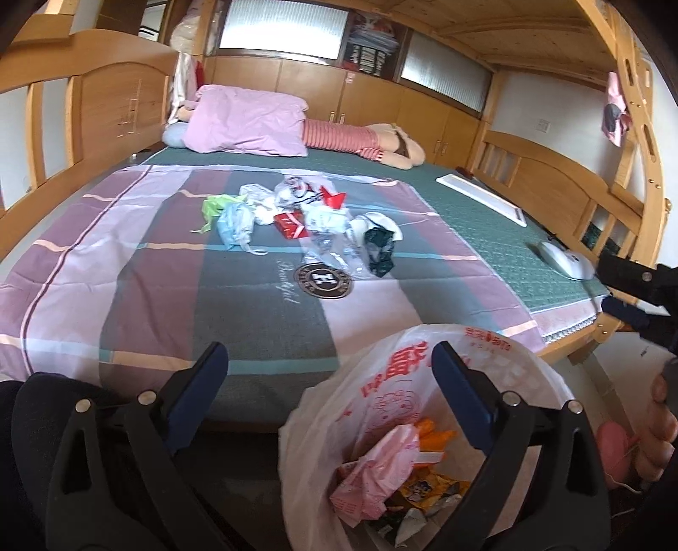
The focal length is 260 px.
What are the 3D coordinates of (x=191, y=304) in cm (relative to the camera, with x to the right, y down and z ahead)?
(-16.1, 3.8, 27.6)

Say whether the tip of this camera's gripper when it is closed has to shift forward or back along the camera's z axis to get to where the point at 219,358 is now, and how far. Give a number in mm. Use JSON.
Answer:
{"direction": "back", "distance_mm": 33}

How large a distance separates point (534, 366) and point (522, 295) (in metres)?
0.343

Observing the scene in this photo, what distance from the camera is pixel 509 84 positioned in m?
1.141

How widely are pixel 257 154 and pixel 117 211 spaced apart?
586mm

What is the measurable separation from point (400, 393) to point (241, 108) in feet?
3.618

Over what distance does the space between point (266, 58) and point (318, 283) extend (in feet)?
4.770

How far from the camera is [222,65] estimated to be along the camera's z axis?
3.382ft

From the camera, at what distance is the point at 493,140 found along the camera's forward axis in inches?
54.62

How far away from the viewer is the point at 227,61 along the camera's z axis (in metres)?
1.023

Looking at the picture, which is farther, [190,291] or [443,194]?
[443,194]

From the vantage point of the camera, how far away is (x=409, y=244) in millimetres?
511

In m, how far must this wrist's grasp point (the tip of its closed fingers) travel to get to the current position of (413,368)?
0.154

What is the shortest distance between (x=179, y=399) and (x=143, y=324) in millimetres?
232

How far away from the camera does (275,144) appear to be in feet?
2.843

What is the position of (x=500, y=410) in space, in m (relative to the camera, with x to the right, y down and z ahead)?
(0.053, 0.043, 0.059)

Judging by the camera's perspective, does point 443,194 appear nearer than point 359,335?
No

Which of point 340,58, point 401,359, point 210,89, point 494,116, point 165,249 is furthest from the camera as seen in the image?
point 494,116

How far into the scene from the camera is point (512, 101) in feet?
3.830

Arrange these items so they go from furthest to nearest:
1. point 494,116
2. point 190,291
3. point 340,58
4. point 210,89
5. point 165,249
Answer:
point 494,116 → point 340,58 → point 210,89 → point 165,249 → point 190,291

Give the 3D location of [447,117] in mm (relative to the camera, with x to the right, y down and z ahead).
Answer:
(823, -1071, 1431)

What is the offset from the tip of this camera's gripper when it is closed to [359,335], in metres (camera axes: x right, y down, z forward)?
(0.037, 0.039, 0.166)

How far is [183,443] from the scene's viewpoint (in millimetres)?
61

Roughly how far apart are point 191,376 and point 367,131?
1.328 m

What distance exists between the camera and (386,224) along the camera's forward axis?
1.566ft

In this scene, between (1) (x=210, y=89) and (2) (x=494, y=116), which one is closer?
(1) (x=210, y=89)

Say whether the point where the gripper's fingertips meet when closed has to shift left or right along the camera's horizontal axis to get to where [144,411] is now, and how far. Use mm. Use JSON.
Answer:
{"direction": "left", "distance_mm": 54}
